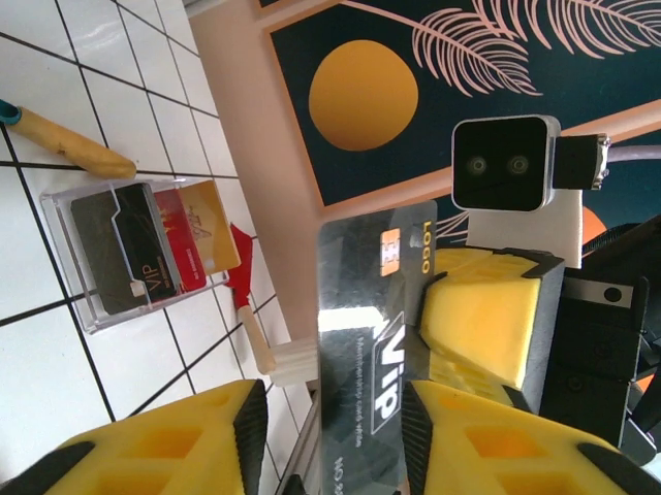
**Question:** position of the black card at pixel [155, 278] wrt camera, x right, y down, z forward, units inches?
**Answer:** -5.2, 0.9, 12.3

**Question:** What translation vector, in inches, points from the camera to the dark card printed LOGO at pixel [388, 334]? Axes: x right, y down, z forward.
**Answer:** 0.6, 0.8, 4.1

